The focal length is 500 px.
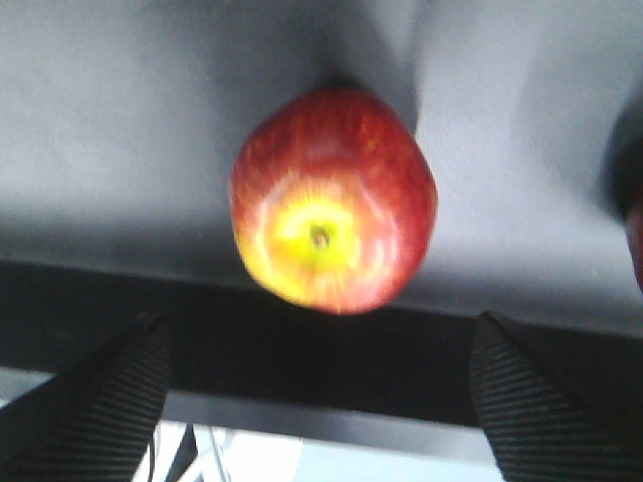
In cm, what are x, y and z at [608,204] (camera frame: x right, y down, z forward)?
(12.9, -1.1, 22.6)

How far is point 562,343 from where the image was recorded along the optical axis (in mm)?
250

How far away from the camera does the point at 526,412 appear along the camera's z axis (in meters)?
0.095

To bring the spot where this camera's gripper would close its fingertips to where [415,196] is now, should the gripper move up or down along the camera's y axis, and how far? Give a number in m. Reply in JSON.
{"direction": "up", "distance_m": 0.040}

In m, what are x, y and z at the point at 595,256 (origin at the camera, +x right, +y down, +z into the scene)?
(0.131, 0.013, 0.241)

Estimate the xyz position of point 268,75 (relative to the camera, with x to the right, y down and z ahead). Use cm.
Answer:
(-2.2, -6.4, 20.8)

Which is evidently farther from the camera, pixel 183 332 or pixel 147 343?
pixel 183 332

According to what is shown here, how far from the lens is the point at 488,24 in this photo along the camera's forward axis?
0.616 feet

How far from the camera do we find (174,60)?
211 millimetres

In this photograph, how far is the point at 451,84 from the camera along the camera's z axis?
20.2 cm

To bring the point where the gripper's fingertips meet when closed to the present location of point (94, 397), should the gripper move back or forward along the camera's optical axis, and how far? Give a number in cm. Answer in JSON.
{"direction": "back", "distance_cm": 3.6}

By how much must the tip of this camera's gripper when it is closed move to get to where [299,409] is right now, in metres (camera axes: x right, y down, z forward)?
(-0.009, 0.045, 0.087)

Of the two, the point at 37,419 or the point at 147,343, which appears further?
the point at 147,343

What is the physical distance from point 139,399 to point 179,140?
6.06 inches

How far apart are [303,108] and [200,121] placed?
87 mm

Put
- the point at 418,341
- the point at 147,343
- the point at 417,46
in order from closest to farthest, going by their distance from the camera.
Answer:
the point at 147,343 < the point at 417,46 < the point at 418,341

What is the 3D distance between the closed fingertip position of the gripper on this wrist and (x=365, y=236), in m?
0.042

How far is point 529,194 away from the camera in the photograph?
229 mm

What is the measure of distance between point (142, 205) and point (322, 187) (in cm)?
14.2

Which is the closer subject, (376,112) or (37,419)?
(37,419)

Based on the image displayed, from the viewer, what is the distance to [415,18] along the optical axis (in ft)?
0.621

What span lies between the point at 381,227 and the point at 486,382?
0.172 ft

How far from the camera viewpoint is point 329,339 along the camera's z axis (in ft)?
0.784

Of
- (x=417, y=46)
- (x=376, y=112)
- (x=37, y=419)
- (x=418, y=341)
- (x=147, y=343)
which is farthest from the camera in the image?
(x=418, y=341)

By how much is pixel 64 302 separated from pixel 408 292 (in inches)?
6.71

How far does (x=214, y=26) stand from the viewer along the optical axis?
0.199 meters
